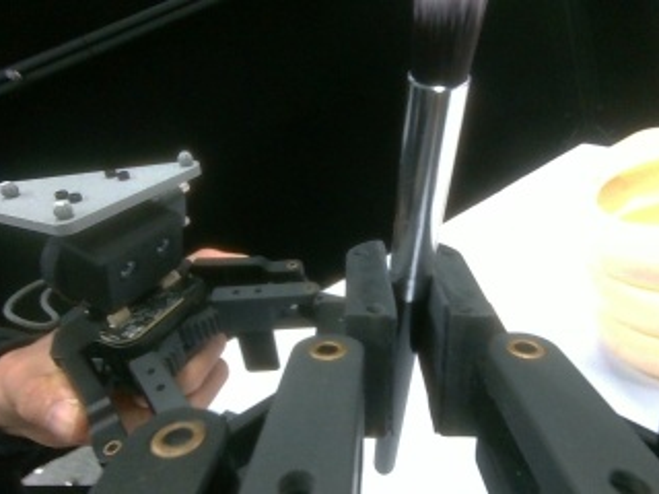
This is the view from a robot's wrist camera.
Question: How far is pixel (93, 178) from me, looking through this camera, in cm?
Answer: 19.1

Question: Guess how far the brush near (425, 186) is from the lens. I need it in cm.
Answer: 7.4

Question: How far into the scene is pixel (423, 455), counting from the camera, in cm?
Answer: 26.6

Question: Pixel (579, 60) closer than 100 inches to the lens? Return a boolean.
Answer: True

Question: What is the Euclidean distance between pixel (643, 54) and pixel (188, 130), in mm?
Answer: 1240

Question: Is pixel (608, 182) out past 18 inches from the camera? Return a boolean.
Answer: False

